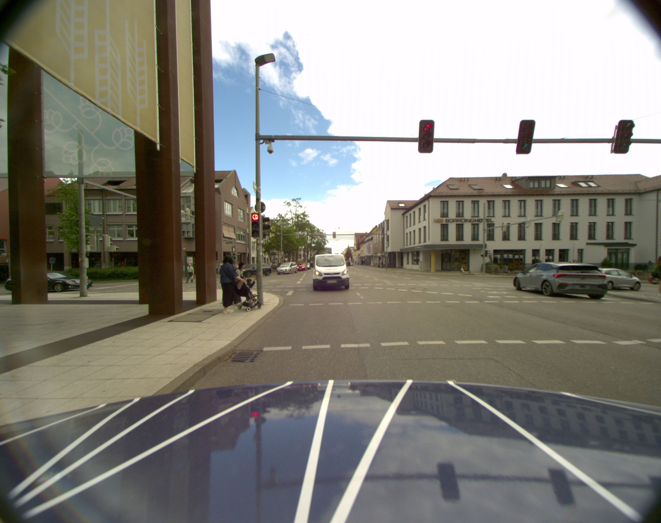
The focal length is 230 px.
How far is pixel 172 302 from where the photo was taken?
256 inches

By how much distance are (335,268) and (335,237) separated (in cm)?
2679

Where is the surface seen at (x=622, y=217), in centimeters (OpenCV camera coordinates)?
(3952, -584, 3120)

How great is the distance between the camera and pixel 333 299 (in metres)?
9.87

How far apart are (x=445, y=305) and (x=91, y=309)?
1229cm

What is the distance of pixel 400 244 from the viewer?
44.6 meters

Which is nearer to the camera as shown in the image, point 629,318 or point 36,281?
point 629,318

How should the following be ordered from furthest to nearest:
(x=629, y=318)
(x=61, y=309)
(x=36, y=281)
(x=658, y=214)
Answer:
1. (x=658, y=214)
2. (x=36, y=281)
3. (x=61, y=309)
4. (x=629, y=318)

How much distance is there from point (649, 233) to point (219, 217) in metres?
56.8

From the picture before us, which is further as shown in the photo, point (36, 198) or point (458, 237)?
point (458, 237)

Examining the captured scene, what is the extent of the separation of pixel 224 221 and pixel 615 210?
175ft

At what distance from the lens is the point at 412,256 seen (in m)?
40.7

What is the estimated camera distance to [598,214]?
31270mm

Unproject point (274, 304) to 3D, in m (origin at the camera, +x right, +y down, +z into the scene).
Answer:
(-2.09, 1.62, 8.78)

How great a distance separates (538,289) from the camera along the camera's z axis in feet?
35.2

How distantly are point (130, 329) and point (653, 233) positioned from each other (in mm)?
52628

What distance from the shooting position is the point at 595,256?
1209 inches

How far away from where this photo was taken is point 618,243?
102ft

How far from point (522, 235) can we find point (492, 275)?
9680 mm

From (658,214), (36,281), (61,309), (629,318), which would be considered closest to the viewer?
(629,318)

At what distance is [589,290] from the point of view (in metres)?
8.65

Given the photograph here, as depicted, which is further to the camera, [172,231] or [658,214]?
[658,214]

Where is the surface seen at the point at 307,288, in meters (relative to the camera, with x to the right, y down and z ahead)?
(-1.41, 1.69, 14.55)
